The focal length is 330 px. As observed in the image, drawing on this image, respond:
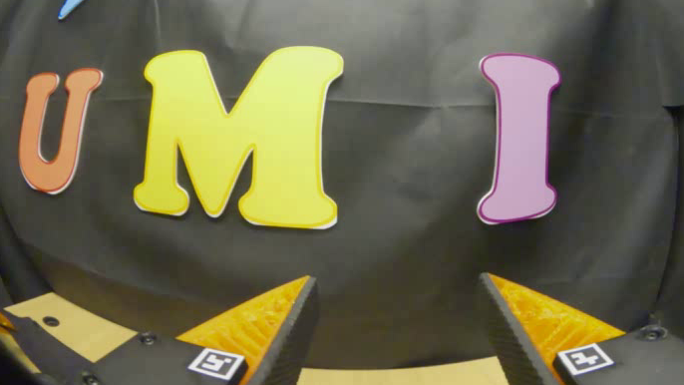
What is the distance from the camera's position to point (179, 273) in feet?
1.657

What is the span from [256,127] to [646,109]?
31.14 inches

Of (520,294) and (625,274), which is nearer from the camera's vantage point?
(520,294)

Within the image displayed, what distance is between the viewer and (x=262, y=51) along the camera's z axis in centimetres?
50.3

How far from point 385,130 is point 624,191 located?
1.672ft

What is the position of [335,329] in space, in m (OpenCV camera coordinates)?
(-0.020, 0.279, 0.530)

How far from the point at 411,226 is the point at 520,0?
56.5 centimetres

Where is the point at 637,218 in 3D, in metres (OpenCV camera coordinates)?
(0.600, 0.093, 0.455)

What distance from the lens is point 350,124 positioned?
19.29 inches

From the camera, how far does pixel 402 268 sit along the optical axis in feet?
1.649

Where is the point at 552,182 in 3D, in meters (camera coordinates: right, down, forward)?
(0.367, -0.010, 0.475)

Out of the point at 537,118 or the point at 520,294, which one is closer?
the point at 520,294

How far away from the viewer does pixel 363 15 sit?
501 millimetres

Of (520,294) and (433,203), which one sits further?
(433,203)

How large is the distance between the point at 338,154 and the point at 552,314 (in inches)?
16.60

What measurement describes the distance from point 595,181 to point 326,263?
52.2 cm

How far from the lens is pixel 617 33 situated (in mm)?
430

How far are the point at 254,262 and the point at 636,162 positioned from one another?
763mm

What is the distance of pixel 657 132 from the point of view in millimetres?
429

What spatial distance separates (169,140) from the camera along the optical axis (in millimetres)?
495

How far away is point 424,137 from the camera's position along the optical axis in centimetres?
48.4
